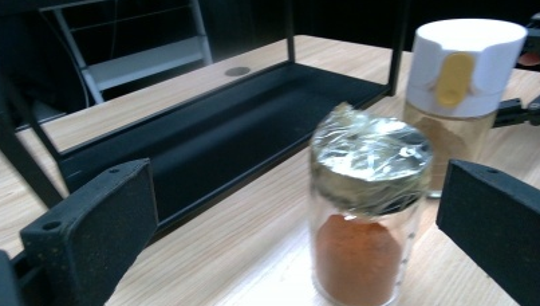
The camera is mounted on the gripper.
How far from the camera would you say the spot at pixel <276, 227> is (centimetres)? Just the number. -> 27.9
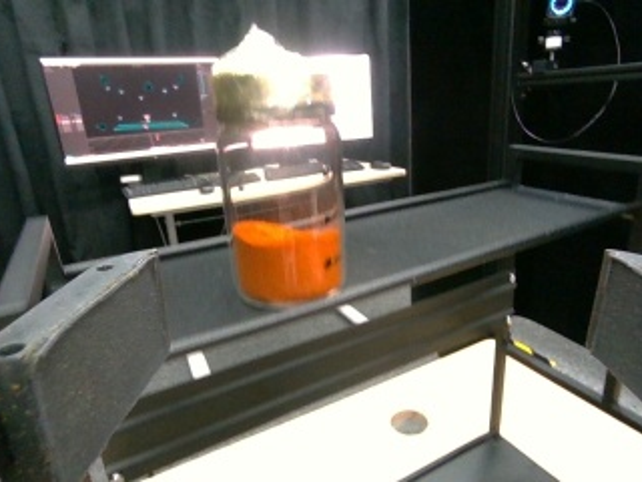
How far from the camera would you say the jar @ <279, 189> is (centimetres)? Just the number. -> 18.5
